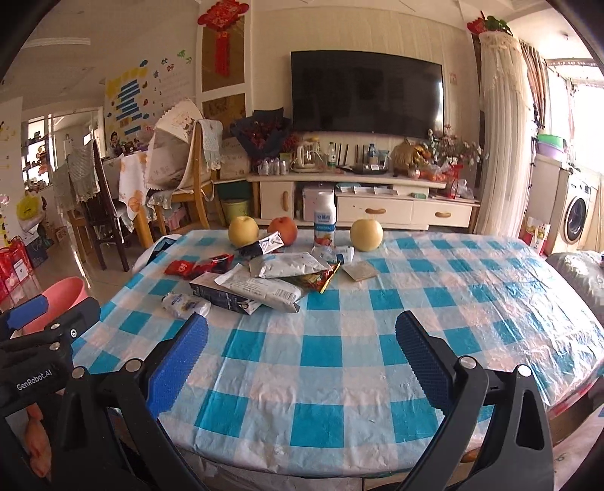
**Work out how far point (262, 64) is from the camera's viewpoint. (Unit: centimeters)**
143.1 cm.

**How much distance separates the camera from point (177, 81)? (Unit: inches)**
60.1 in.

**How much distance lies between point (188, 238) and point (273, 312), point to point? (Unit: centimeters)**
44.3 cm.

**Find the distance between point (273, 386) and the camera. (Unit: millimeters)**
248 mm.

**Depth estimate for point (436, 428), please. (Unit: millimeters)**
172 mm.

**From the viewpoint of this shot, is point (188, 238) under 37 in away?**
Yes.

